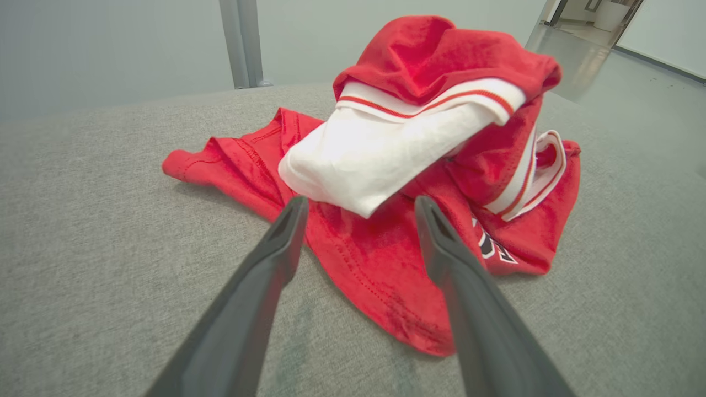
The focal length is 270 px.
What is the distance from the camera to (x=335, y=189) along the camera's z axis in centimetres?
14.8

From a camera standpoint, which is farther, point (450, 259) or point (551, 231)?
point (551, 231)

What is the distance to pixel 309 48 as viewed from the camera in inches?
25.62

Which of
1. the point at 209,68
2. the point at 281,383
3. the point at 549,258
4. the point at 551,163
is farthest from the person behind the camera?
the point at 209,68

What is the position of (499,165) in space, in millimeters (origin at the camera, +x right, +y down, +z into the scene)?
(75, -13, 135)

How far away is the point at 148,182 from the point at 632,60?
4246 millimetres

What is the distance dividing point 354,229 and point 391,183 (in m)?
0.042

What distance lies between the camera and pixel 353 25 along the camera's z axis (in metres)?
0.661

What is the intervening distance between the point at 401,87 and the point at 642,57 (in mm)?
4225

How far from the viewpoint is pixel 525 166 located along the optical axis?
0.449ft

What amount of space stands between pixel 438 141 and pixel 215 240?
0.463 feet

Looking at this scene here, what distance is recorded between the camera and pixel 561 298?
6.92 inches

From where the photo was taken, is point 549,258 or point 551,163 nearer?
point 549,258

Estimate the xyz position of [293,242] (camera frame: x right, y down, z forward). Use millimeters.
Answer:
(-18, 17, 86)

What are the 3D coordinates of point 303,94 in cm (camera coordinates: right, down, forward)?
(-6.1, -12.3, 34.3)

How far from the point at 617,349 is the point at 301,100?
35.2 cm

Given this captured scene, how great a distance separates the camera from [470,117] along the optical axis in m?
0.121

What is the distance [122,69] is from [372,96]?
56.5 centimetres

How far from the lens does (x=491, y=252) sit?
15.3 cm

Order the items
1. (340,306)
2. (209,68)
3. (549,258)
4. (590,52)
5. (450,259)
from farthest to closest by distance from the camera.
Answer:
(590,52) → (209,68) → (549,258) → (340,306) → (450,259)

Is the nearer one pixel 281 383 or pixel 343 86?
pixel 281 383

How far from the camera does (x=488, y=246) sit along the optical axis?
0.505 feet

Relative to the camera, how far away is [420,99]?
16.3cm
